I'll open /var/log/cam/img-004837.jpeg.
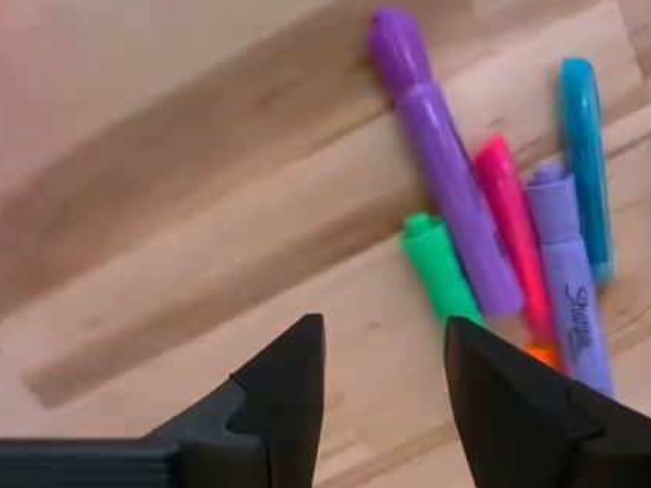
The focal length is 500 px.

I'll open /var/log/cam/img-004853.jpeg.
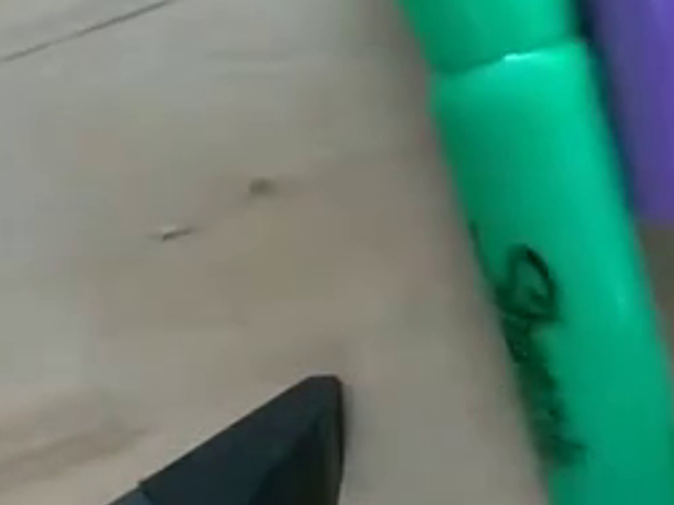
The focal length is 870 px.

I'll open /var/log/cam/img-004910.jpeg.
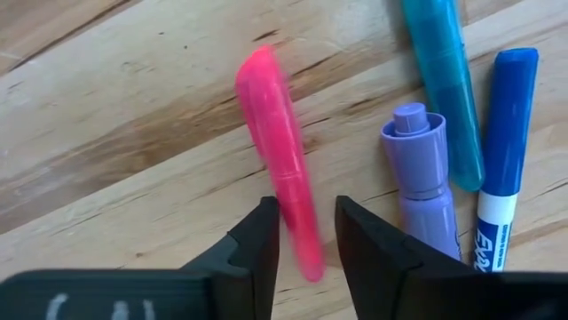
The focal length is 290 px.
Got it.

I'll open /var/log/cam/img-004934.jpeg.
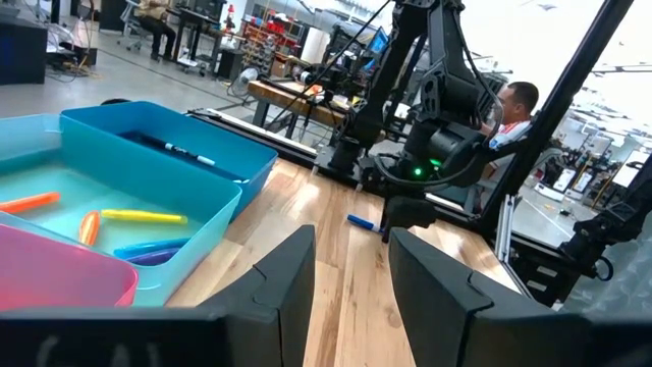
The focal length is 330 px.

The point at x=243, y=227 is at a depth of 18 inches.
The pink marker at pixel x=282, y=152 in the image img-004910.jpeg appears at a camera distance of 3 inches.
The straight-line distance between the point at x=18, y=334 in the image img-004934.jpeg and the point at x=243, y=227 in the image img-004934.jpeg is 17 inches.
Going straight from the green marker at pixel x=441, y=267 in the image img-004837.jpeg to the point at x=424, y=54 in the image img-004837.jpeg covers 3 inches.
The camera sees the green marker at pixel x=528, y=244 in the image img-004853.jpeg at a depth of 3 inches.
